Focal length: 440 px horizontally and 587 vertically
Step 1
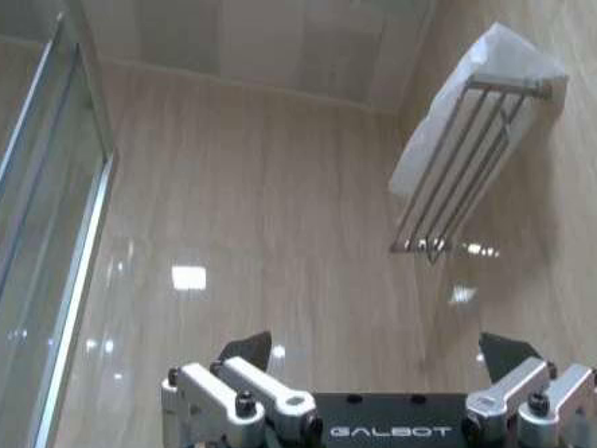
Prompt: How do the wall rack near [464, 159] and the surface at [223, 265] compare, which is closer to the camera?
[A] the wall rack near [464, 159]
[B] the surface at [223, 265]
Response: A

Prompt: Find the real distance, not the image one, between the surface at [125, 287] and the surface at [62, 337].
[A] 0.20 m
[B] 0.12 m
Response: A

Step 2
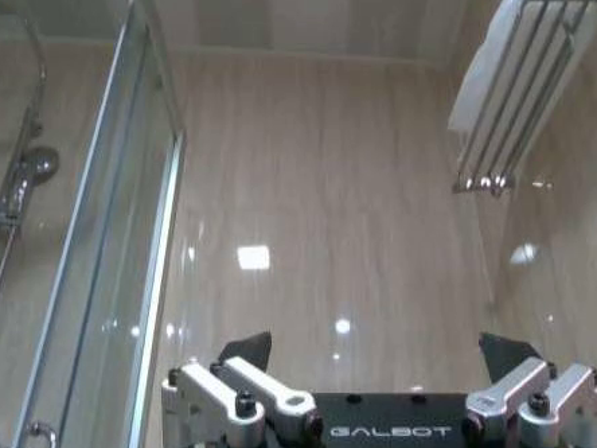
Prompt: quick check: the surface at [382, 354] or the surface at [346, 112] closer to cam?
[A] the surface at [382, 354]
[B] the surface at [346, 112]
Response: A

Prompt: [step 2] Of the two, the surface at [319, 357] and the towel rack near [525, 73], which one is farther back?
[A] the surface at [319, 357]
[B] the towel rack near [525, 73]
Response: A

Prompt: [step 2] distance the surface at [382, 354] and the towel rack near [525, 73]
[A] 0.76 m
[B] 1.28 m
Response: A

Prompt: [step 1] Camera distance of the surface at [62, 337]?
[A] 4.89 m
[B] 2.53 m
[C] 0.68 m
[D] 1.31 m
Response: D

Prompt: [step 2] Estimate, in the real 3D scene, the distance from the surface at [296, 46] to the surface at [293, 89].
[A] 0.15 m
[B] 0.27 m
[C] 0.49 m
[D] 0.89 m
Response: A

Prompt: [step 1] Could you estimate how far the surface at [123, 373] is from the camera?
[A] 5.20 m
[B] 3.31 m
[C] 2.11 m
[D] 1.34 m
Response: D

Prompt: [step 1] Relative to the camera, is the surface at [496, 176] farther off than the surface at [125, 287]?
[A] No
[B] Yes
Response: A

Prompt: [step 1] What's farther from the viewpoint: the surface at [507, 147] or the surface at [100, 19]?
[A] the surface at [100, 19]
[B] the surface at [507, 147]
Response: A

